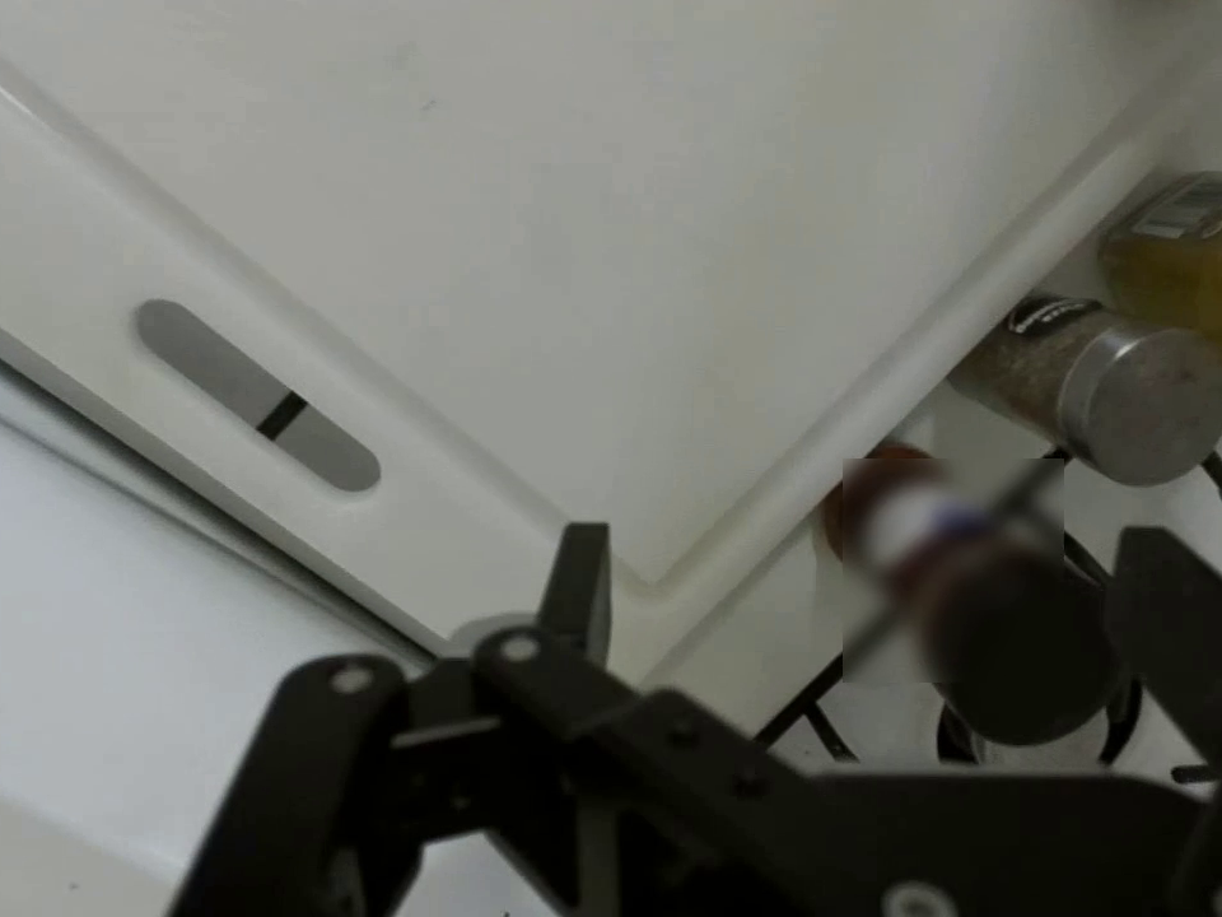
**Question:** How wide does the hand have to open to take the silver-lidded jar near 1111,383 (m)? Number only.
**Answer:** 0.039

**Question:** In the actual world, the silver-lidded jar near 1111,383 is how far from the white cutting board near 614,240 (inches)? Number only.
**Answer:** 5.5

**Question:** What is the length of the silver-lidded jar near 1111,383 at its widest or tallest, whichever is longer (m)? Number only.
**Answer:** 0.070

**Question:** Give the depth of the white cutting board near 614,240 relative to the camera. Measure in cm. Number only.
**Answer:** 25.8

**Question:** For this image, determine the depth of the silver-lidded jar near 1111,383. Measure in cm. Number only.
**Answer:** 24.7

